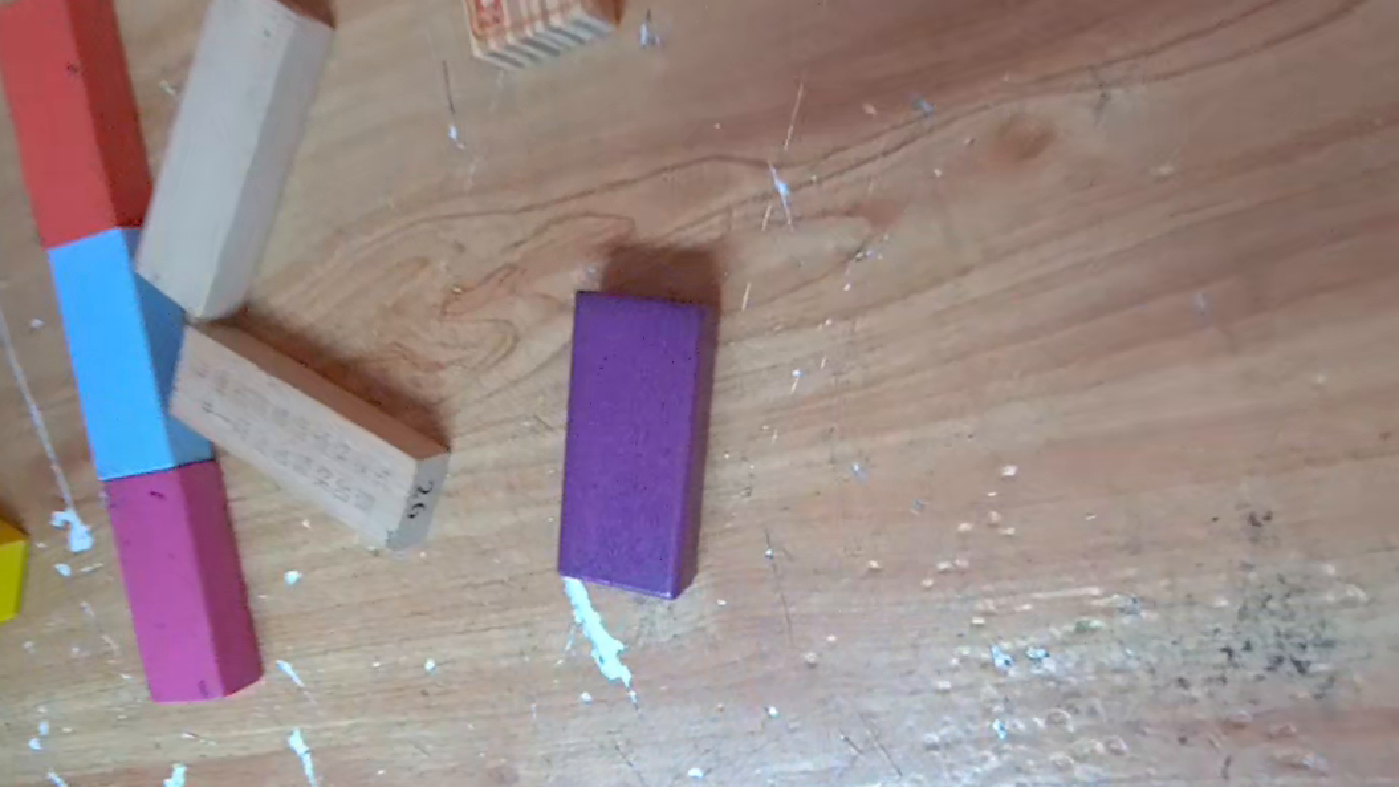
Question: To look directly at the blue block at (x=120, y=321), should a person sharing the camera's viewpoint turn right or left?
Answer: left

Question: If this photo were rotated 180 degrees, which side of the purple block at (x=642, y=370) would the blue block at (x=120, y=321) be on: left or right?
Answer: right

